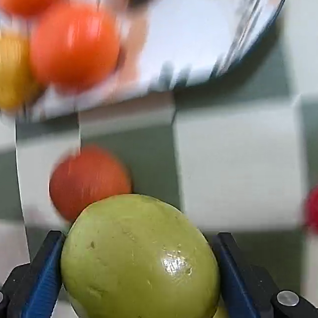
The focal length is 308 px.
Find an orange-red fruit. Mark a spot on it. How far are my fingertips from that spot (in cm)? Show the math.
Where the fingertips would meet: at (141, 242), depth ~ 12.9 cm
Orange-red fruit: at (89, 180), depth ~ 18.3 cm
Ahead = object depth - fingertip depth = 18.3 - 12.9 = 5.4 cm
Right of the fingertips ~ -3.1 cm
Down from the fingertips ~ -2.3 cm
Distance = sqrt(ahead**2 + right**2 + down**2) = sqrt(5.4**2 + (-3.1)**2 + (-2.3)**2) = 6.6 cm
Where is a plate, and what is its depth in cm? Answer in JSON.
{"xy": [221, 20], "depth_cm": 17.5}
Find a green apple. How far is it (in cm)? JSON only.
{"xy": [138, 274], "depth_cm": 8.9}
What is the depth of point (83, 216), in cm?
10.9
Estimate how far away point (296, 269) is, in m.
0.167
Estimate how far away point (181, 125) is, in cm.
20.2
